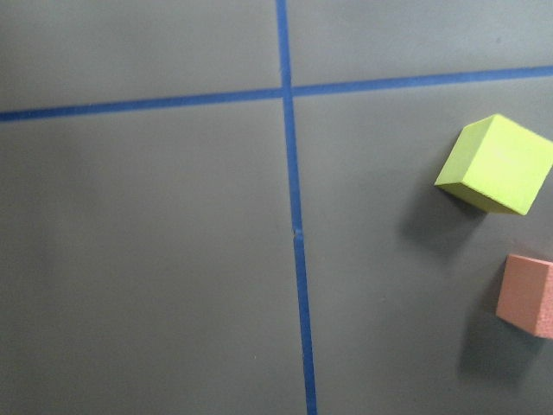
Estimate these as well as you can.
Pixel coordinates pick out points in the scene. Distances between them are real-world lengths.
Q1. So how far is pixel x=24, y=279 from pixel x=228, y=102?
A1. 26.3 centimeters

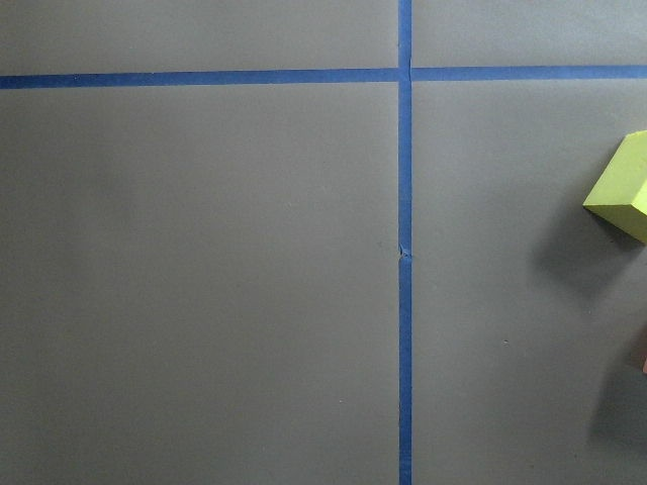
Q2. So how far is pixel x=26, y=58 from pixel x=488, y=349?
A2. 41.7 centimeters

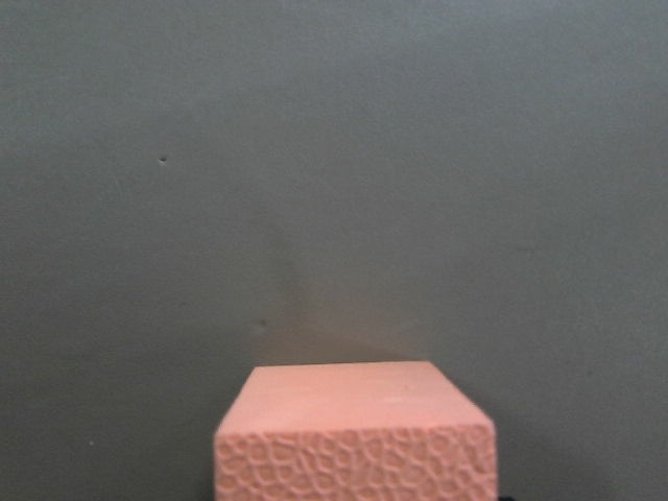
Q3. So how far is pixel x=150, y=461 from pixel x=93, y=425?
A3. 2.3 centimeters

